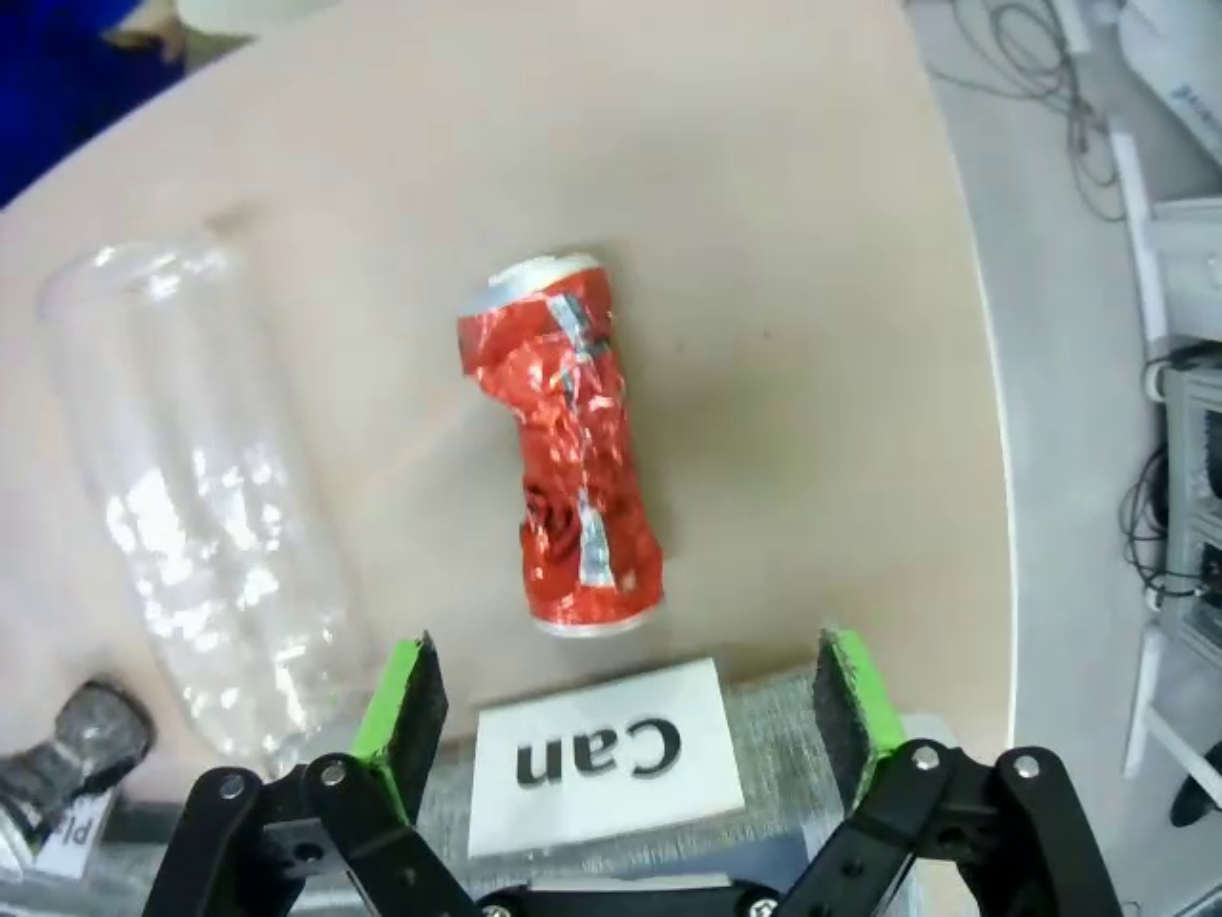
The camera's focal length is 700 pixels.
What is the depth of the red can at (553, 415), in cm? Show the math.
Actual size ≈ 12.7 cm
Edges: (523, 263), (596, 634)
Size in the image = √((596 − 523)² + (634 − 263)²) = 378 px
Depth = focal length × actual size / size in the image = 700 × 12.7 / 378 = 23.5 cm
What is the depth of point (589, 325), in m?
0.21
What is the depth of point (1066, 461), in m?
1.15
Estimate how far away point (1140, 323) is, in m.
1.07
